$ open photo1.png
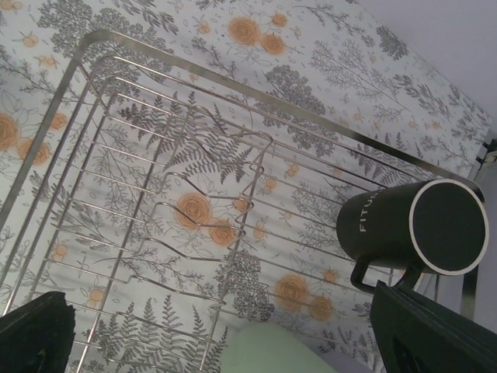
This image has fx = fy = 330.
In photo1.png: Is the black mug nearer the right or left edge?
right
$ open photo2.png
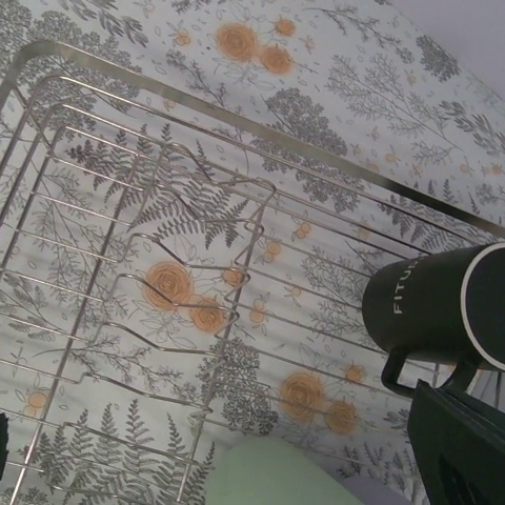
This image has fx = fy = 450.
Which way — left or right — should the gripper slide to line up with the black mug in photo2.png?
right
